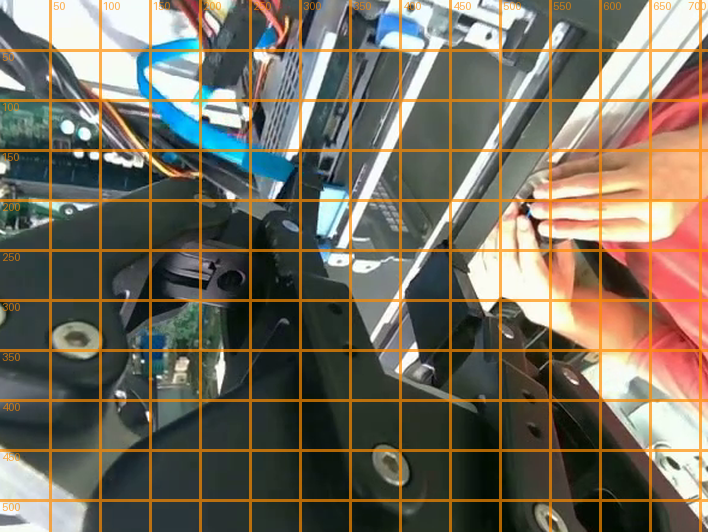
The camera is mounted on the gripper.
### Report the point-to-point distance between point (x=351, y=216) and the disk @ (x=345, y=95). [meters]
0.061 metres

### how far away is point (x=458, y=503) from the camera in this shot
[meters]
0.070 metres

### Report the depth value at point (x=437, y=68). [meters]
0.277 metres

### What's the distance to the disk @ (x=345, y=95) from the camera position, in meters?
0.189 metres

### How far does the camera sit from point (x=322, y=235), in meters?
0.232 metres

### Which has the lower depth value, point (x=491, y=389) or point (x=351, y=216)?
Point (x=491, y=389)

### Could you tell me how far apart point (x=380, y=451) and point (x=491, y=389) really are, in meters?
0.038 metres

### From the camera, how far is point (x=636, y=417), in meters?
2.363 metres

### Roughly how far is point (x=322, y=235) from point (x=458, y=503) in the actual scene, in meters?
0.172 metres

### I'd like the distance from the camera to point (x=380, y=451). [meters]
0.064 metres

